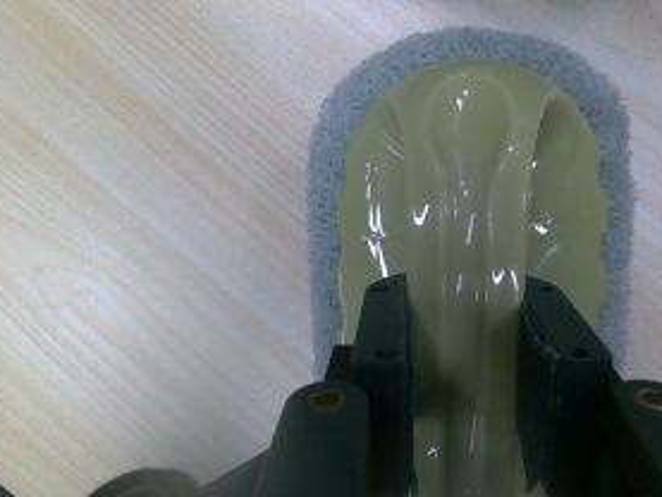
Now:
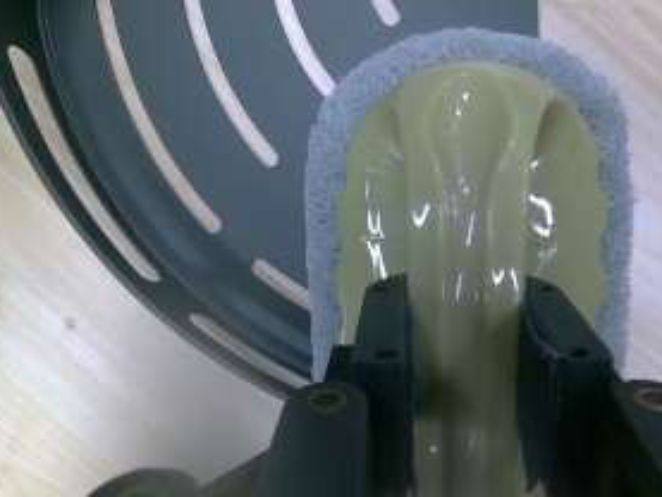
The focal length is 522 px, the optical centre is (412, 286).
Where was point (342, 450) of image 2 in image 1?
on the gripper
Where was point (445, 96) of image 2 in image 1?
moved
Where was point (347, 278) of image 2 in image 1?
moved
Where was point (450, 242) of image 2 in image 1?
moved
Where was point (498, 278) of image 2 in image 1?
moved
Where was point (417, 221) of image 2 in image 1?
moved
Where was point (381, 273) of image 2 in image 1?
moved
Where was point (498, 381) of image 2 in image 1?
moved
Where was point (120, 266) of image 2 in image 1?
out of view
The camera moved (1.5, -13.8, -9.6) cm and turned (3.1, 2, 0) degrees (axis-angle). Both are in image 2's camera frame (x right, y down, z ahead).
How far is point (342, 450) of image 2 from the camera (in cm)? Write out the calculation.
In image 1: it moves with the camera, so can't triangulate
Depth ≈ 6.2 cm
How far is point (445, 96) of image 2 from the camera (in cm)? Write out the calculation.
In image 1: it moved, so can't triangulate
Depth ≈ 9.5 cm
